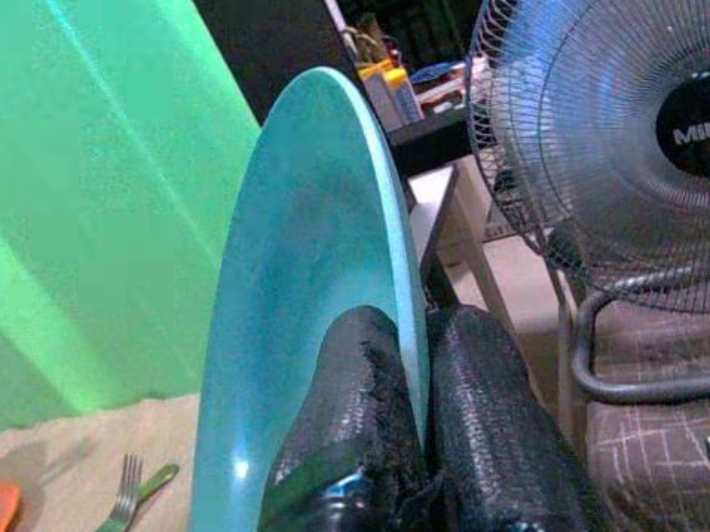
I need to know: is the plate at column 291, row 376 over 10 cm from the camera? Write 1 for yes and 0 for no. 1
